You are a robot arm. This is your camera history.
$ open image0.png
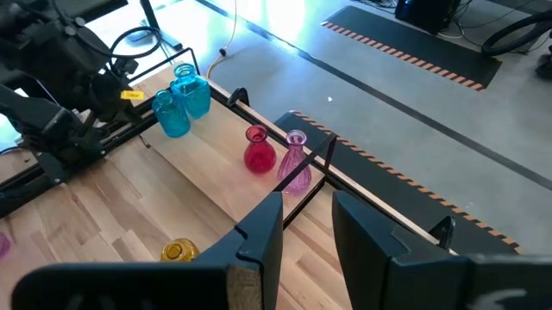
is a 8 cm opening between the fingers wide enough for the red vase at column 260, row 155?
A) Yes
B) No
A
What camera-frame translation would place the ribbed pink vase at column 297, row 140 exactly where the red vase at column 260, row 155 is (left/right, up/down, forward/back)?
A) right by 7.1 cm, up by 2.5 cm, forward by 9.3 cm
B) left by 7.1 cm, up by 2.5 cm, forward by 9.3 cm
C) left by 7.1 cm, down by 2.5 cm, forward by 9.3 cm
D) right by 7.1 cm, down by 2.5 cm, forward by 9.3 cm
C
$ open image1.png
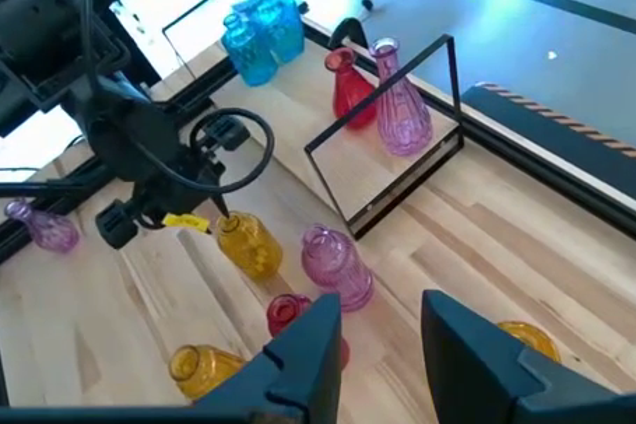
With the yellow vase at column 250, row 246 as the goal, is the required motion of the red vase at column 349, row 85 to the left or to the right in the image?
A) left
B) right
A
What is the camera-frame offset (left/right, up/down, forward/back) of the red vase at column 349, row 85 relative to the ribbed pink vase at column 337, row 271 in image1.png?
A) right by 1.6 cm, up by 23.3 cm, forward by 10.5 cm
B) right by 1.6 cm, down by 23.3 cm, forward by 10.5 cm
A
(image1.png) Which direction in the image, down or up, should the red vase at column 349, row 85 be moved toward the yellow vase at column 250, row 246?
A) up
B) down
B
